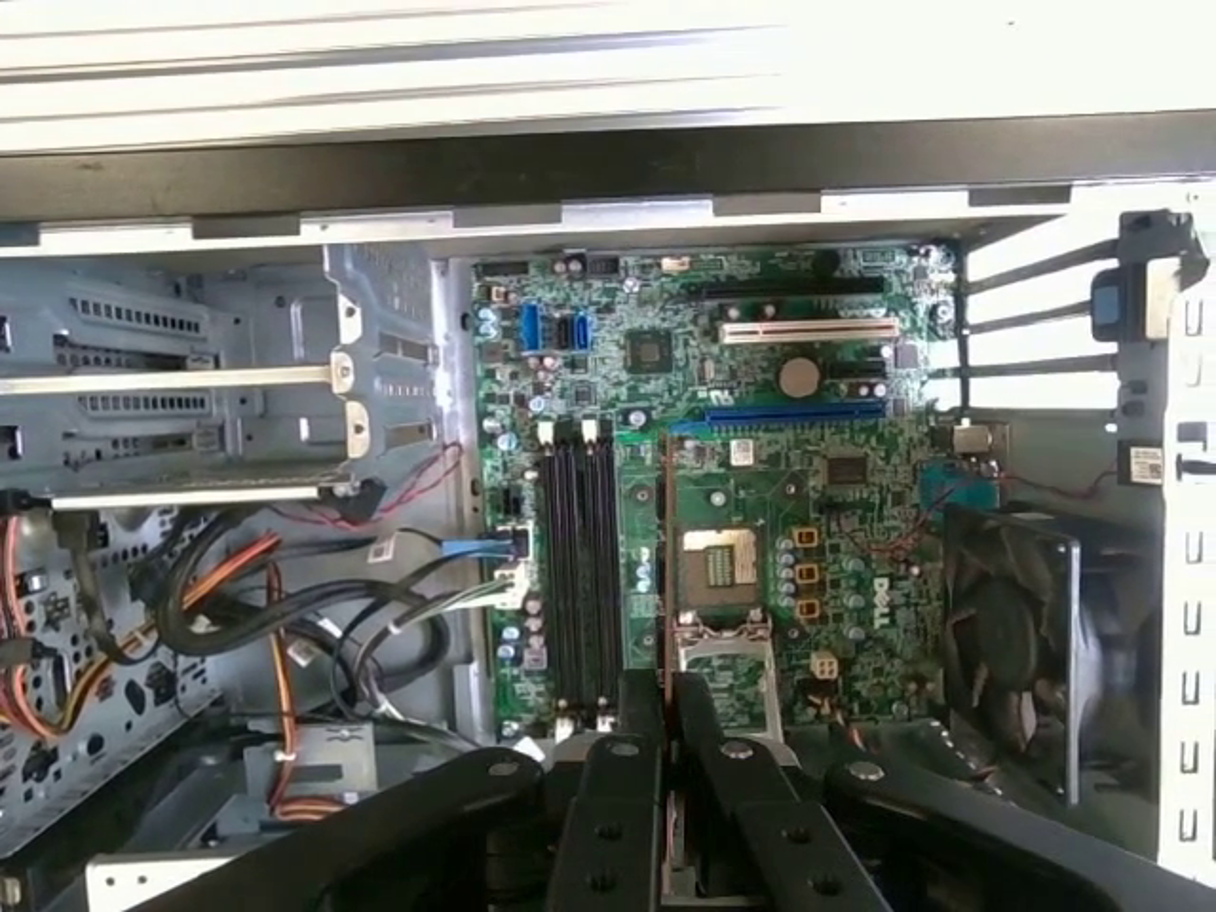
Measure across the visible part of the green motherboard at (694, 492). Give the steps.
Actual size ~ 22.5 cm
Opposite edges: (484, 498), (925, 487)
Apparent size = sqrt((925 - 484)**2 + (498 - 487)**2) = 441 px
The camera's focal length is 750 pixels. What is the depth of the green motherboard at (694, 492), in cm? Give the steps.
Depth = focal length * actual size / apparent size = 750 * 22.5 / 441 = 38.3 cm
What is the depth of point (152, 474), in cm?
31.1
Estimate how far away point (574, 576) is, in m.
0.38
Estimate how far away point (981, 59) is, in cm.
21.5
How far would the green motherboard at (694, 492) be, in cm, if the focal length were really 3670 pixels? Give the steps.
Depth = focal length * actual size / apparent size = 3670 * 22.5 / 441 = 187.2 cm
